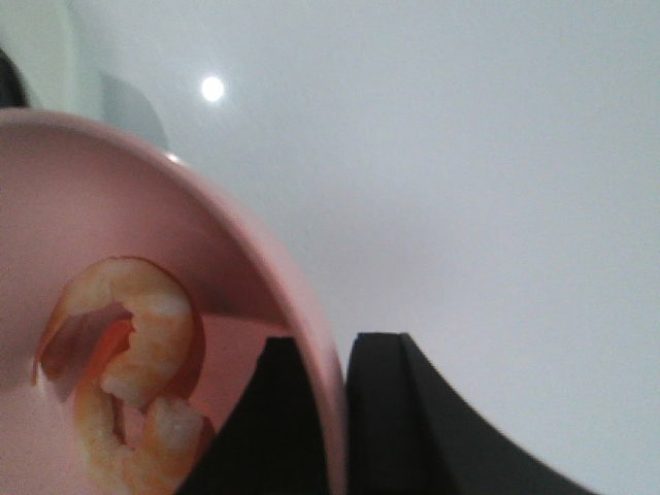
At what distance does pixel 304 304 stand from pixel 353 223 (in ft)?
0.17

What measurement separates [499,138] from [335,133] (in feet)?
0.28

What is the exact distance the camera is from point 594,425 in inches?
9.49

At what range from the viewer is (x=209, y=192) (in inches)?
9.89

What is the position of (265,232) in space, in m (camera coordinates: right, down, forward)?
(-0.031, -0.002, 0.255)

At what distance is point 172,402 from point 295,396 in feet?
0.23

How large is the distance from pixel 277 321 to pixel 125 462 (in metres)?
0.06

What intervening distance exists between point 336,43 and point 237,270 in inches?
7.14

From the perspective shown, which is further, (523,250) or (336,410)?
(523,250)

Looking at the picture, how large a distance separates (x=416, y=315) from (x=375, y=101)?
115mm

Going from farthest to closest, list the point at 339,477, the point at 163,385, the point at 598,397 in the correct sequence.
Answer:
the point at 598,397 > the point at 163,385 > the point at 339,477

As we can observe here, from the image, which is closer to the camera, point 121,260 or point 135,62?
point 121,260

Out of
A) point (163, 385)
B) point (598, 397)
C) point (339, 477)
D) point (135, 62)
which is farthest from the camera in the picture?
point (135, 62)

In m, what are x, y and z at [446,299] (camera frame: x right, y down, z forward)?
(0.060, 0.032, 0.255)

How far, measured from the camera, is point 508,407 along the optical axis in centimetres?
24.5

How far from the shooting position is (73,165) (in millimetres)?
127

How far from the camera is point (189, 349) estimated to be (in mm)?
148

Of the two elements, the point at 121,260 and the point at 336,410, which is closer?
the point at 336,410

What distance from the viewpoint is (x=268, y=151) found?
0.895ft

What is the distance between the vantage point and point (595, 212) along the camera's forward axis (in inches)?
10.09

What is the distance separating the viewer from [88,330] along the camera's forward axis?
0.15 metres

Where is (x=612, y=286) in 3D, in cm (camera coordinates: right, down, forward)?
(13.9, 2.5, 25.0)

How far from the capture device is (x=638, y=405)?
24.1 cm
